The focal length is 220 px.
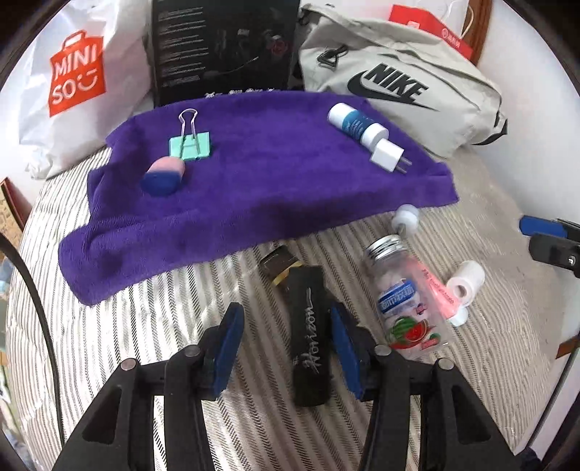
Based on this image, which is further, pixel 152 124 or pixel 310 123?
pixel 310 123

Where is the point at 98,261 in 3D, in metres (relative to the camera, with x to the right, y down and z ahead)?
(-0.115, 0.006, 0.101)

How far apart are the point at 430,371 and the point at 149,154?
28.4 cm

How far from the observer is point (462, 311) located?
0.130 meters

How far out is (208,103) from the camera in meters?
0.221

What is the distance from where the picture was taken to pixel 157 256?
0.124 metres

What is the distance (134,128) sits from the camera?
0.604 feet

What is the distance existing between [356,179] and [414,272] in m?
0.119

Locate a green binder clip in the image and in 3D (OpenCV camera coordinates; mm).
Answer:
(190, 144), at (-95, -105, 187)

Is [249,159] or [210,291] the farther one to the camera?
[249,159]

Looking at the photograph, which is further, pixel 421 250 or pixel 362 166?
pixel 362 166

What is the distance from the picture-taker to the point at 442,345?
0.310ft

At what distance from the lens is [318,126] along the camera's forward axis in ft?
0.839

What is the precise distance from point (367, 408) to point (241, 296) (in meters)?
0.106

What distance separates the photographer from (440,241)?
0.594 ft

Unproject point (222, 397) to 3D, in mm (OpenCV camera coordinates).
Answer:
(-36, 82, 101)

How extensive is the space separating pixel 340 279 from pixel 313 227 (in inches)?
1.68

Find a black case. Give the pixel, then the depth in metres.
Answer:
(310, 337), 0.110 metres

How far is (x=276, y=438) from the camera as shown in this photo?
0.091 metres

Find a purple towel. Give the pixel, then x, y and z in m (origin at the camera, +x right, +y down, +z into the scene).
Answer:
(253, 181), at (-0.028, -0.060, 0.184)
